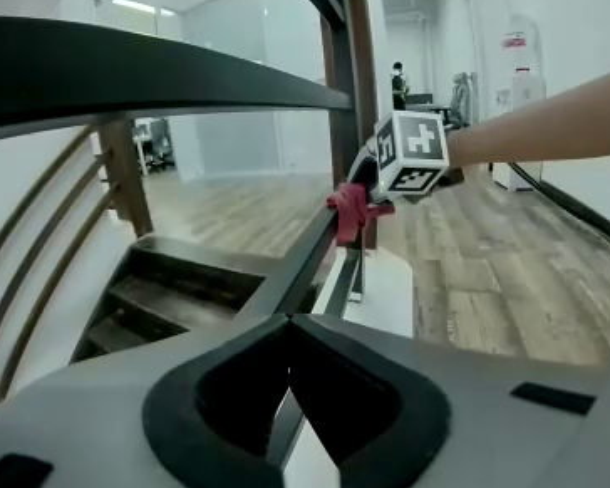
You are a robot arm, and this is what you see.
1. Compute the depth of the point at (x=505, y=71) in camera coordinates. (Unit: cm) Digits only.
141.6
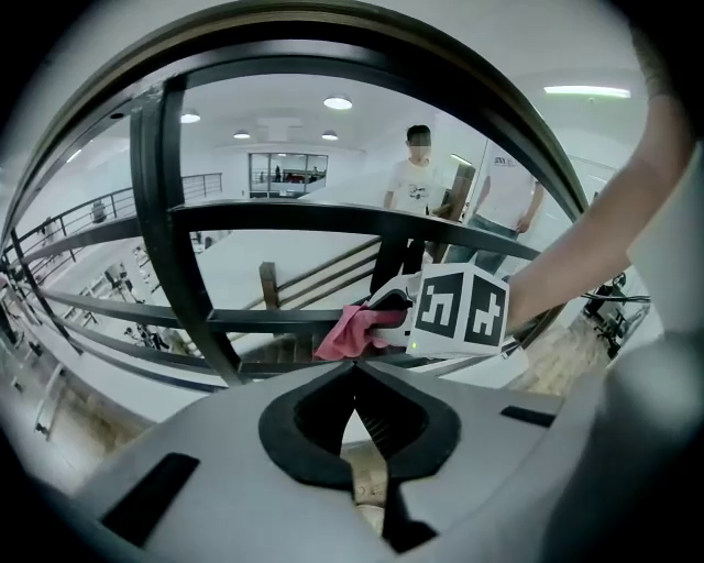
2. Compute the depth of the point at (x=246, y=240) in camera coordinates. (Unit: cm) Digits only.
162.1
